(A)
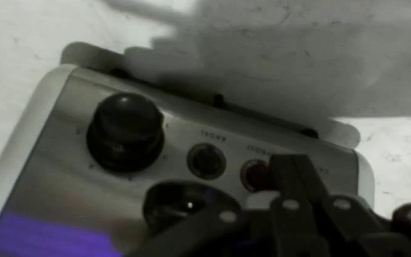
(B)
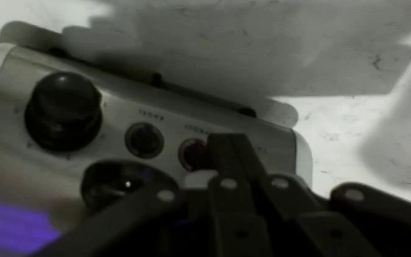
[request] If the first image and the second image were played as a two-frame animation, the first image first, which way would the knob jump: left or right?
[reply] left
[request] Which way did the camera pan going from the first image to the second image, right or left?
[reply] right
